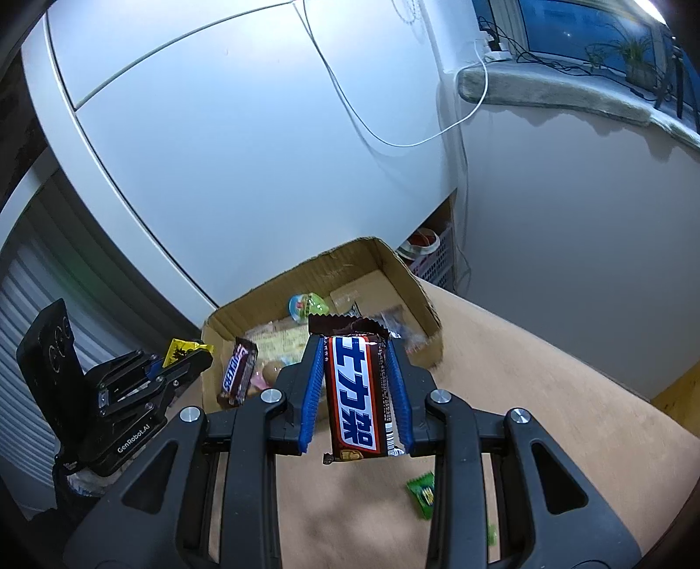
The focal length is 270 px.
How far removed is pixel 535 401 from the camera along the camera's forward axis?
0.640ft

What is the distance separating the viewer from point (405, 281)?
0.964 feet

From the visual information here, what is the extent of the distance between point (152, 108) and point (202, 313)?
27.1 cm

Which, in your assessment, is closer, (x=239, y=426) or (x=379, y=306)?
(x=239, y=426)

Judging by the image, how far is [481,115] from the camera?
0.47m

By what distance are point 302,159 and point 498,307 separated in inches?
32.80

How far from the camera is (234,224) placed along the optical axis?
32.3 centimetres

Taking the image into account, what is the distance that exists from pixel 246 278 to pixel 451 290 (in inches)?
32.30

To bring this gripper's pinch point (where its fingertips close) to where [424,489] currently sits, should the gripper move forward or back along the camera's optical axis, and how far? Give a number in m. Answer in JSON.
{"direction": "forward", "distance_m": 0.046}

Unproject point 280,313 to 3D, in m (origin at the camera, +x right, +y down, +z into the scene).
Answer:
(-0.099, 0.050, 0.359)

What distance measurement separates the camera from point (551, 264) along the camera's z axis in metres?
0.58

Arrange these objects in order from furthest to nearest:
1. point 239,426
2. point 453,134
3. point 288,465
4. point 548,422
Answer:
1. point 453,134
2. point 288,465
3. point 548,422
4. point 239,426

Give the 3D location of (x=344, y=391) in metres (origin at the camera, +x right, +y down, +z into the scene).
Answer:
(-0.003, 0.049, 0.108)

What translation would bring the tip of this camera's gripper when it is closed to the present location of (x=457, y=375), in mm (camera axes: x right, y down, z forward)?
(105, 63, 116)

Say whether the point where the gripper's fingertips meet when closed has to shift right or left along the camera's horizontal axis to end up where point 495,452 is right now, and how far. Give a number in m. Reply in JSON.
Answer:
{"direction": "right", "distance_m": 0.044}

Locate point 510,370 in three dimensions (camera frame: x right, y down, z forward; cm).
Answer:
(16.0, 9.5, 22.6)

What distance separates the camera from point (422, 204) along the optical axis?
1.947 feet

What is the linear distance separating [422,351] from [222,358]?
261mm

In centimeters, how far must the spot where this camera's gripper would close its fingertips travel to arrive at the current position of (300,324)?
17.8

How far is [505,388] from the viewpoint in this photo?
0.711ft

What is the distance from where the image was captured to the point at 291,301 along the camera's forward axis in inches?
13.71

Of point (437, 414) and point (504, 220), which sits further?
point (504, 220)

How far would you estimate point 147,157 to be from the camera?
21.0 cm

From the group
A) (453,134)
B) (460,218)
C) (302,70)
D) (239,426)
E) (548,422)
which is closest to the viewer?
(239,426)

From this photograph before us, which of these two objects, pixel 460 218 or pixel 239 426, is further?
pixel 460 218

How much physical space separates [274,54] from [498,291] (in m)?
0.89

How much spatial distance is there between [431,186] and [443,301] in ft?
1.24
